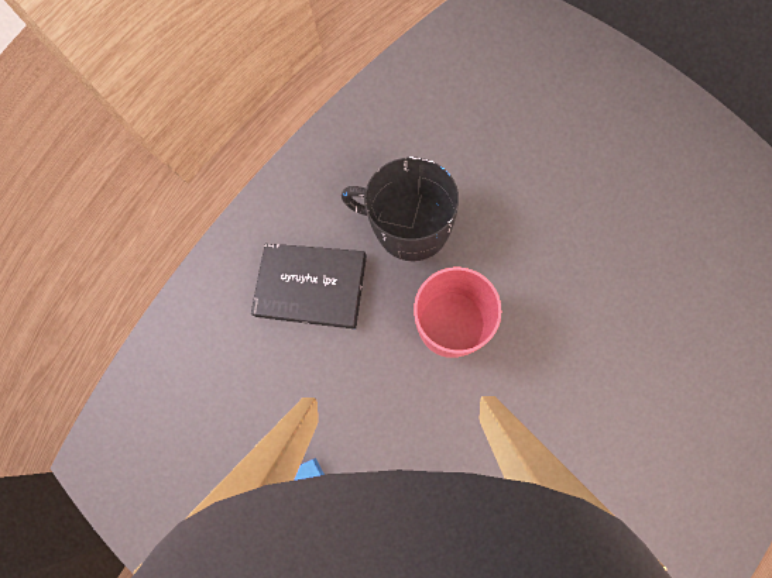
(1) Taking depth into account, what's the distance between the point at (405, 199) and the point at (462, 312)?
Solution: 5.3 inches
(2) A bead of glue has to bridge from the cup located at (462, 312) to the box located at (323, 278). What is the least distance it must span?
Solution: 2.3 inches
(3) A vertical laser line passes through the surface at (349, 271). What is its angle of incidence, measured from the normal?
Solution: 0 deg
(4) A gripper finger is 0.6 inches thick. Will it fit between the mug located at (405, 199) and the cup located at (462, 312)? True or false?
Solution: true
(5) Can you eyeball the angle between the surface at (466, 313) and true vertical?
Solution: 90 deg
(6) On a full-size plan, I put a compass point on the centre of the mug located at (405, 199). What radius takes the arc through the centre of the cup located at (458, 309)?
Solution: 4.3 inches
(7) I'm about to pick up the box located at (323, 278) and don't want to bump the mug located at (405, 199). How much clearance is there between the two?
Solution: 0.7 inches
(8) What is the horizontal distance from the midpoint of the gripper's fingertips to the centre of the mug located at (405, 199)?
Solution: 7.0 inches
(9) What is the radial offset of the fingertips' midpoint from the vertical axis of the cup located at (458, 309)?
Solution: 3.3 inches
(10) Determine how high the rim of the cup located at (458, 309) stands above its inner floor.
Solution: 2.6 inches
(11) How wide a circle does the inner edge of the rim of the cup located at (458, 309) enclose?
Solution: 2.6 inches
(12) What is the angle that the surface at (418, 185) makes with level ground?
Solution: 84 deg
